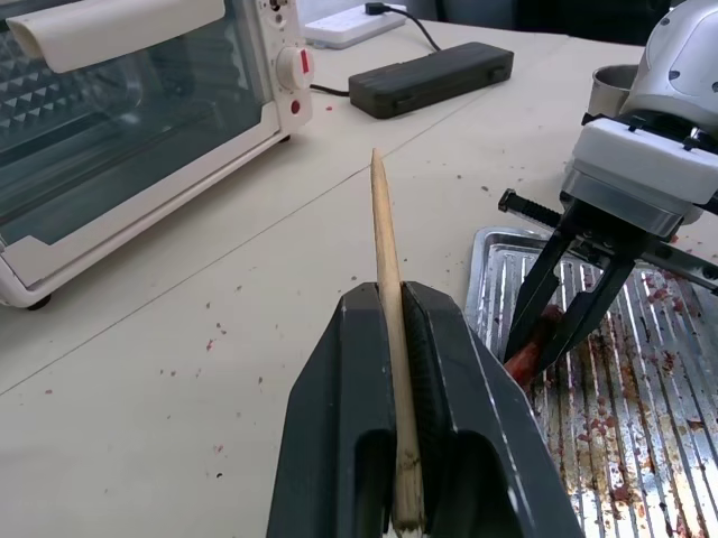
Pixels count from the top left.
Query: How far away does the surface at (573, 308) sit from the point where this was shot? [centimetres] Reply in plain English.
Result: The surface at (573, 308) has a depth from the camera of 21.9 cm.
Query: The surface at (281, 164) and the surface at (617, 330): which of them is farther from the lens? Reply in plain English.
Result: For the surface at (281, 164) versus the surface at (617, 330), the deeper object is the surface at (281, 164).
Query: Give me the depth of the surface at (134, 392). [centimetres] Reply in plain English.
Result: The picture puts the surface at (134, 392) at a depth of 25.0 cm.
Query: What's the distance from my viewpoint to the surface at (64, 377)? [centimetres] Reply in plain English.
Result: The camera sees the surface at (64, 377) at a depth of 26.5 cm.
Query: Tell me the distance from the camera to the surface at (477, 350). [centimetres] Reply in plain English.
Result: The depth of the surface at (477, 350) is 7.0 cm.
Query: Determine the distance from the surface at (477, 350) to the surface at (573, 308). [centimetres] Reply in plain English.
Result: In the real scene, the surface at (477, 350) and the surface at (573, 308) are separated by 17.4 cm, point to point.
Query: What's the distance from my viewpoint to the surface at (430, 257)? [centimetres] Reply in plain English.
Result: The distance between the lens and the surface at (430, 257) is 30.9 cm.
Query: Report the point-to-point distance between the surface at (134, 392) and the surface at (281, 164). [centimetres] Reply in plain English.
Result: As the crow flies, the surface at (134, 392) to the surface at (281, 164) is 26.3 cm.
